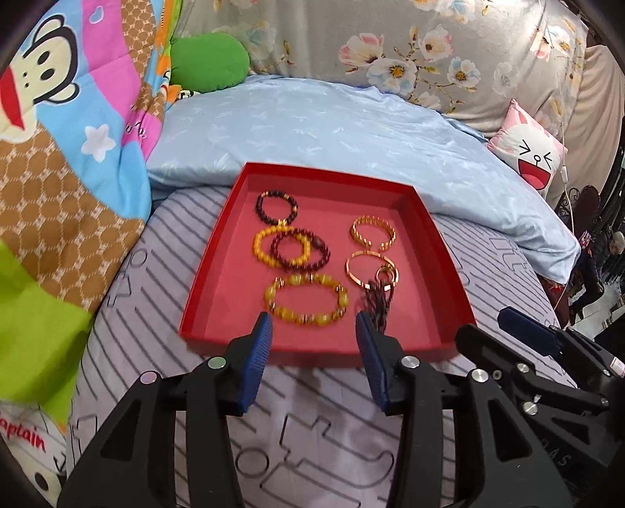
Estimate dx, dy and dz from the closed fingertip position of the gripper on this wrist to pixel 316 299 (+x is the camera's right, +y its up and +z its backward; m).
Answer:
(0.004, -0.008, -0.096)

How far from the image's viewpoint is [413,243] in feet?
0.982

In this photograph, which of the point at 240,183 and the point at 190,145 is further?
the point at 190,145

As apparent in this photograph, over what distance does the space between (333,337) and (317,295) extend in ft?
0.150

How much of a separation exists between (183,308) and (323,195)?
0.762ft

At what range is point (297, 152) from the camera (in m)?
0.356

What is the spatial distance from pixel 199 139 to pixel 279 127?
0.158 metres

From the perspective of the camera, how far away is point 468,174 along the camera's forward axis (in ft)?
1.510

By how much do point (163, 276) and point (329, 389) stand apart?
0.635 feet

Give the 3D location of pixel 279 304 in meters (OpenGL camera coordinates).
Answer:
(-0.030, -0.046, -0.217)

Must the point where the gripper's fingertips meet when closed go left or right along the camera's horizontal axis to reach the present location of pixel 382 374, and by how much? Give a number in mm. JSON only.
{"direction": "right", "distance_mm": 24}

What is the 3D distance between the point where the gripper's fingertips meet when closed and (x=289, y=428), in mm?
98

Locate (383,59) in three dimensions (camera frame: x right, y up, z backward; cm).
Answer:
(29.2, 80.4, -71.8)

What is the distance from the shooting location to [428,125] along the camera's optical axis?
708mm

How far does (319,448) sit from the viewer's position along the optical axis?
136 mm

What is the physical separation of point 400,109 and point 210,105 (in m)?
0.685

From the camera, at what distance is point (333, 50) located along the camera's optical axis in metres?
0.708

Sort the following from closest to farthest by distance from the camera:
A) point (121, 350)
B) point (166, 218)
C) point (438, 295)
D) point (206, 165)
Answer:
point (121, 350) < point (438, 295) < point (166, 218) < point (206, 165)

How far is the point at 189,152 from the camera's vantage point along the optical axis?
316 millimetres

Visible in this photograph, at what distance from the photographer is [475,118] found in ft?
2.698

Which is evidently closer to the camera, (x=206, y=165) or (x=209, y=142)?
(x=206, y=165)

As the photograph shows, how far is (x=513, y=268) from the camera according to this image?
12.11 inches

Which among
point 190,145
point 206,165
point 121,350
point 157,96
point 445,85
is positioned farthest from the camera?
point 445,85

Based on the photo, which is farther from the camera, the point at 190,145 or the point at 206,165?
the point at 190,145

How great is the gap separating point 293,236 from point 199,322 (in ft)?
0.481

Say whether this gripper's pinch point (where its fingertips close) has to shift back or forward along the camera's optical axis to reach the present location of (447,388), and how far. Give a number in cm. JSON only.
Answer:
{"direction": "back", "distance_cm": 6.6}

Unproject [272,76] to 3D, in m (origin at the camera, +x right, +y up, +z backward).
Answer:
(-0.163, 0.725, -0.779)
